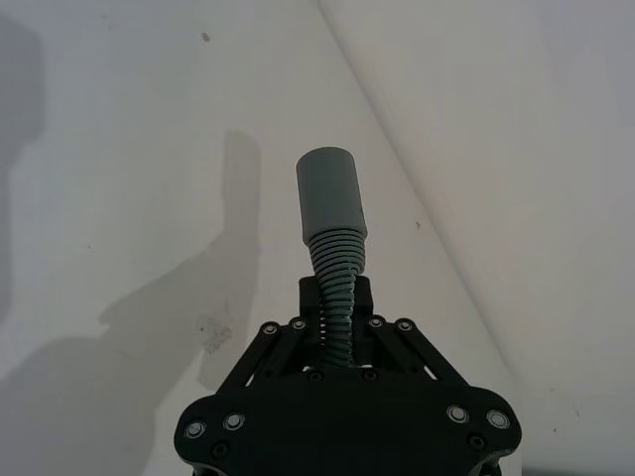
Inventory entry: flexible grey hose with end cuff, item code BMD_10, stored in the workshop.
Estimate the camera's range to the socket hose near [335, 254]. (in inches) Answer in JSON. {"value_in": 6.3}
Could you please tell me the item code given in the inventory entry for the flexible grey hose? The item code for the flexible grey hose is BMD_10.
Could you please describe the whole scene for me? A black gripper is holding a grey, ribbed, flexible hose with a smooth cuff at its end. Behind it is a plain, pale surface with a few small marks and smudges. Soft shadows fall across the left side.
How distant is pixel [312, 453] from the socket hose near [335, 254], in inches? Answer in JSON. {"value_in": 3.2}
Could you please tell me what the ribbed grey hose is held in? In the black gripper
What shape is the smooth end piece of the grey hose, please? Cylindrical
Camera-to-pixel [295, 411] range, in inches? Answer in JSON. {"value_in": 4.0}
